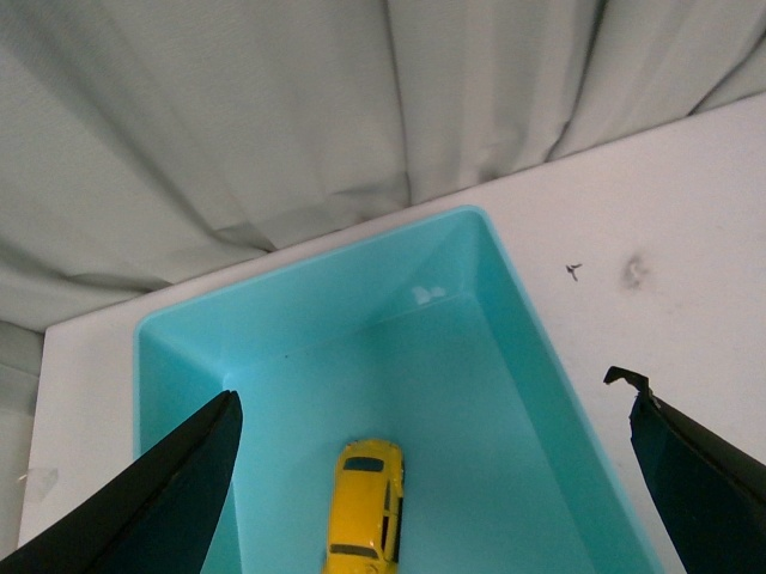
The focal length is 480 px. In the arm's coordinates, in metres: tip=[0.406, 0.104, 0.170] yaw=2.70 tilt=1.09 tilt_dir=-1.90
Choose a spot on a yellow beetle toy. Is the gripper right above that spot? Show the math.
Yellow beetle toy: pixel (364, 510)
Spot straight below the gripper: (470, 525)
Offset right in the image ≈ -0.061 m
Offset up in the image ≈ 0.005 m
Image right, in the arm's axes = (cos(yaw), sin(yaw)) = (cos(2.70), sin(2.70)) = (-0.904, 0.427)
Image up, in the arm's axes = (-sin(yaw), cos(yaw)) = (-0.427, -0.904)
Move = offset right × image right + offset up × image up = -0.061 × (-0.904, 0.427) + 0.005 × (-0.427, -0.904) = (0.053, -0.031) m
Goal = tip + move = (0.406, 0.104) + (0.053, -0.031) = (0.459, 0.073) m
Length of the move = √(0.053² + (-0.031)²) = 0.061 m
Lined up (within 0.02 m)? 0.061 ≥ 0.02, so no
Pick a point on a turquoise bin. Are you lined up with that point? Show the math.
Turquoise bin: pixel (527, 324)
Spot straight below the gripper: (470, 525)
Offset right in the image ≈ 0.045 m
Offset up in the image ≈ 0.099 m
Image right, in the arm's axes = (cos(yaw), sin(yaw)) = (cos(2.70), sin(2.70)) = (-0.904, 0.427)
Image up, in the arm's axes = (-sin(yaw), cos(yaw)) = (-0.427, -0.904)
Move = offset right × image right + offset up × image up = 0.045 × (-0.904, 0.427) + 0.099 × (-0.427, -0.904) = (-0.083, -0.070) m
Goal = tip + move = (0.406, 0.104) + (-0.083, -0.070) = (0.323, 0.034) m
Length of the move = √((-0.083)² + (-0.070)²) = 0.109 m
Lined up (within 0.02 m)? 0.109 ≥ 0.02, so no
